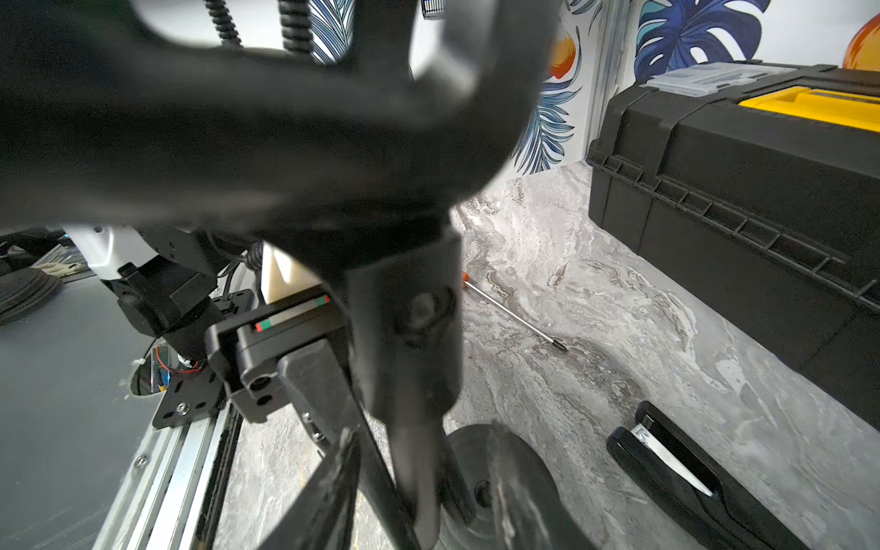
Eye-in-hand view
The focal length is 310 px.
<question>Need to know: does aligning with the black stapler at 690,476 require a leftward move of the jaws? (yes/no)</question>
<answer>no</answer>
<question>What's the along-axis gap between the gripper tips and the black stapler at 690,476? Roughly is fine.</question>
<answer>It's 8 centimetres.</answer>
